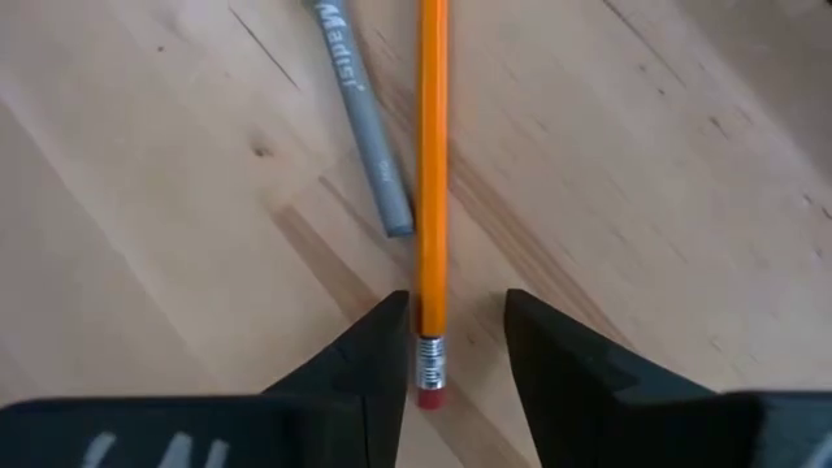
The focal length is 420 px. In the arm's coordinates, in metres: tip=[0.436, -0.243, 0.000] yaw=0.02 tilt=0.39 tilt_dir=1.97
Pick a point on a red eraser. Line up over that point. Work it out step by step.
Red eraser: pixel (432, 397)
Spot straight below the gripper: (466, 303)
Error right in the image ≈ -0.008 m
Error up in the image ≈ -0.024 m
Image right, in the arm's axes = (cos(yaw), sin(yaw)) = (cos(0.02), sin(0.02)) = (1.000, 0.020)
Image up, in the arm's axes = (-sin(yaw), cos(yaw)) = (-0.020, 1.000)
Move = error right * image right + error up * image up = -0.008 * (1.000, 0.020) + (-0.024) * (-0.020, 1.000) = (-0.008, -0.024) m
Goal = tip + move = (0.436, -0.243) + (-0.008, -0.024) = (0.428, -0.267) m
Length of the move = sqrt((-0.008)^2 + (-0.024)^2) = 0.025 m
Already lined up (within 0.02 m)? 0.025 >= 0.02, so no
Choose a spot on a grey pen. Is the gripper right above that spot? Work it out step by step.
Grey pen: pixel (368, 130)
Spot straight below the gripper: (466, 303)
Error right in the image ≈ -0.025 m
Error up in the image ≈ 0.045 m
Image right, in the arm's axes = (cos(yaw), sin(yaw)) = (cos(0.02), sin(0.02)) = (1.000, 0.020)
Image up, in the arm's axes = (-sin(yaw), cos(yaw)) = (-0.020, 1.000)
Move = error right * image right + error up * image up = -0.025 * (1.000, 0.020) + 0.045 * (-0.020, 1.000) = (-0.026, 0.044) m
Goal = tip + move = (0.436, -0.243) + (-0.026, 0.044) = (0.410, -0.199) m
Length of the move = sqrt((-0.026)^2 + 0.044^2) = 0.051 m
Lined up (within 0.02 m)? 0.051 >= 0.02, so no
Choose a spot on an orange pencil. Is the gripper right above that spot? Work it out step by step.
Orange pencil: pixel (432, 208)
Spot straight below the gripper: (466, 303)
Error right in the image ≈ -0.009 m
Error up in the image ≈ 0.024 m
Image right, in the arm's axes = (cos(yaw), sin(yaw)) = (cos(0.02), sin(0.02)) = (1.000, 0.020)
Image up, in the arm's axes = (-sin(yaw), cos(yaw)) = (-0.020, 1.000)
Move = error right * image right + error up * image up = -0.009 * (1.000, 0.020) + 0.024 * (-0.020, 1.000) = (-0.009, 0.024) m
Goal = tip + move = (0.436, -0.243) + (-0.009, 0.024) = (0.427, -0.219) m
Length of the move = sqrt((-0.009)^2 + 0.024^2) = 0.026 m
Lined up (within 0.02 m)? 0.026 >= 0.02, so no
